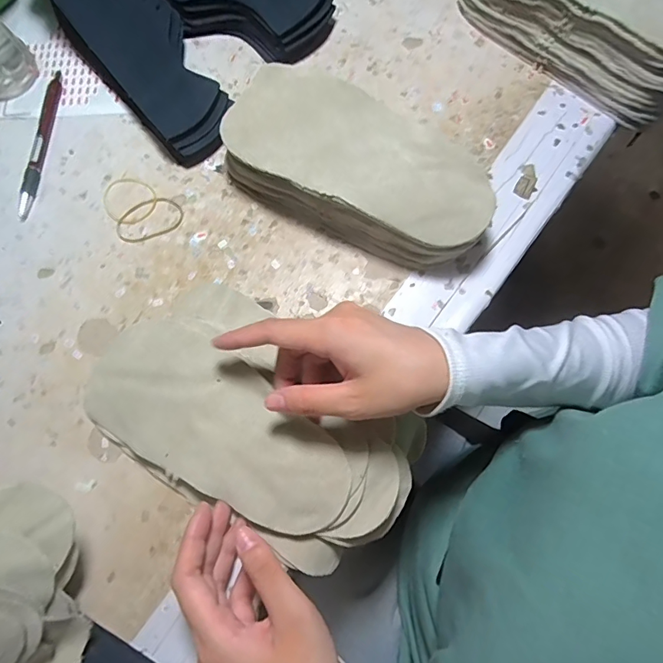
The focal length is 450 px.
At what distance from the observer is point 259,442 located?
308 mm

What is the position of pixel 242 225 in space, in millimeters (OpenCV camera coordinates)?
(-74, -89, 381)

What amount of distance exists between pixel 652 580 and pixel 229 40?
0.498m

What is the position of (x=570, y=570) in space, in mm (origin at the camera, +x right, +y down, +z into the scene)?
(104, 104, 198)

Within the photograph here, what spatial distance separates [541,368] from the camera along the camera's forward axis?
28.8 cm

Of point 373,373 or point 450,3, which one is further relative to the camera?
point 450,3

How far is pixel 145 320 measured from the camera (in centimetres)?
35.6

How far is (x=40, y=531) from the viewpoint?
25.7 centimetres

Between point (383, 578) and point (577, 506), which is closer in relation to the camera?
point (577, 506)

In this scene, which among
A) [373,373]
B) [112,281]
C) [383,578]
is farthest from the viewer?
[383,578]

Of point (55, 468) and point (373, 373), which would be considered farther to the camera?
point (55, 468)

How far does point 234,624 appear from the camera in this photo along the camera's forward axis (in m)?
0.243

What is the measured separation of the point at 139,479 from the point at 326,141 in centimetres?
28.4

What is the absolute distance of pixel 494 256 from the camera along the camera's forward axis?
1.184 feet

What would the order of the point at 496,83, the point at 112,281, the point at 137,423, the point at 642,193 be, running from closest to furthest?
the point at 137,423 → the point at 112,281 → the point at 496,83 → the point at 642,193

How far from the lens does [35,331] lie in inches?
14.12

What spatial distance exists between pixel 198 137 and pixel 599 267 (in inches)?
49.06

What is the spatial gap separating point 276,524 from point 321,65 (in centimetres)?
39.5

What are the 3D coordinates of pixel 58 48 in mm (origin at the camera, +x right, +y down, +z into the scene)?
(-259, -269, 432)

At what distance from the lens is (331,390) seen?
26.9cm

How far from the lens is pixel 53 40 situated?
43.4cm

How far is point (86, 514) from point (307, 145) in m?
0.311

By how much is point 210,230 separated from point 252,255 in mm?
43
